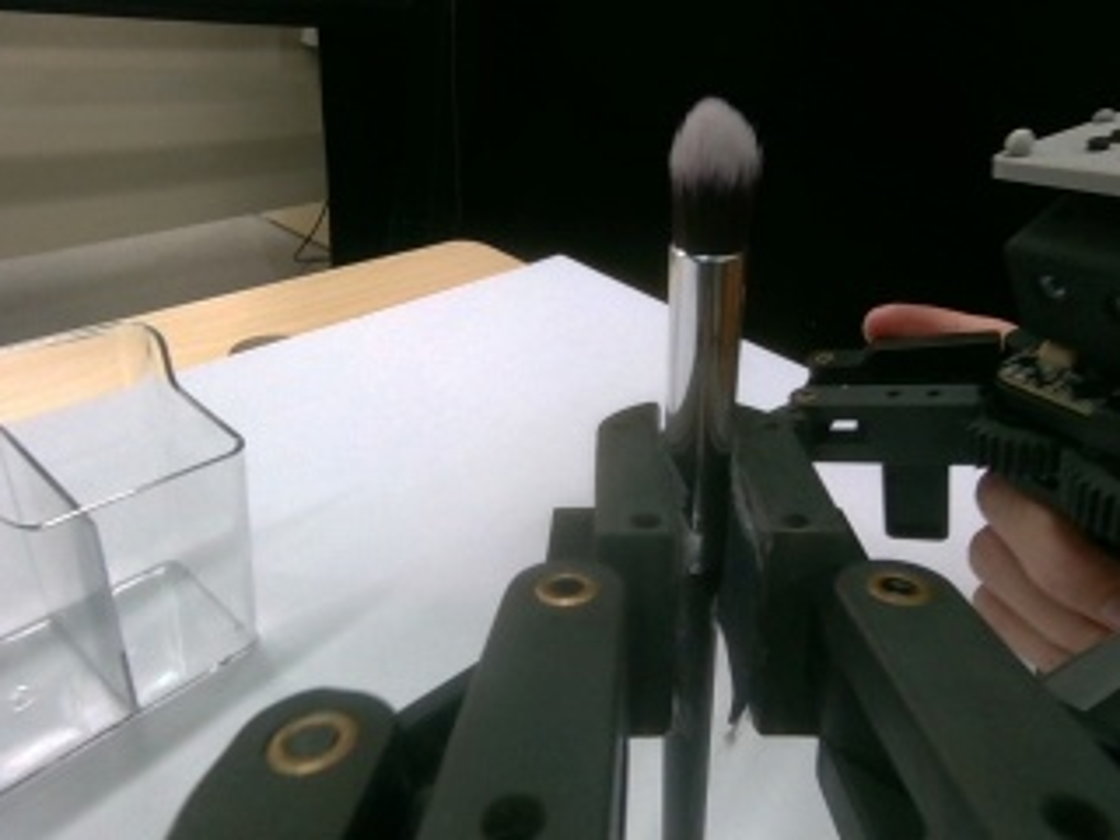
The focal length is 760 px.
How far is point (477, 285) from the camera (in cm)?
54.5
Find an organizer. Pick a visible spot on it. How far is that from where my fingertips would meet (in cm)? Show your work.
Where the fingertips would meet: pixel (681, 470), depth ≈ 11.4 cm
Organizer: pixel (68, 600), depth ≈ 19.4 cm
Ahead = object depth - fingertip depth = 19.4 - 11.4 = 8.0 cm
Right of the fingertips ≈ -15.1 cm
Down from the fingertips ≈ 3.9 cm
Straight-line distance = √(ahead² + right² + down²) = √(8.0² + (-15.1)² + 3.9²) = 17.5 cm
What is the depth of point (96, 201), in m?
1.375
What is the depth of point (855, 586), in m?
0.071
